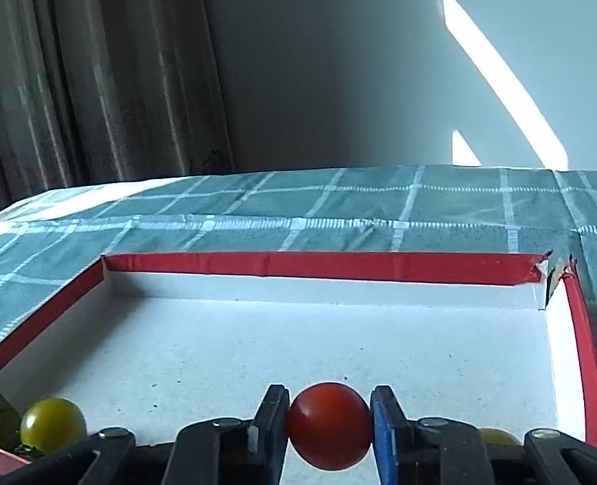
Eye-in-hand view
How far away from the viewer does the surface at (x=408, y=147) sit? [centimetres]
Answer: 112.4 centimetres.
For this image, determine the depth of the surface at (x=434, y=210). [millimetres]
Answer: 446 millimetres.
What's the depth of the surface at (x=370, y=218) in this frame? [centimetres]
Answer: 44.8 centimetres.
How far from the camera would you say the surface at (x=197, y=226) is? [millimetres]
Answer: 485 millimetres.
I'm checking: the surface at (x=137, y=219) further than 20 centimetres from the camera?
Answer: Yes.
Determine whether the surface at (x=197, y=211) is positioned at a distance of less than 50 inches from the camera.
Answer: Yes.
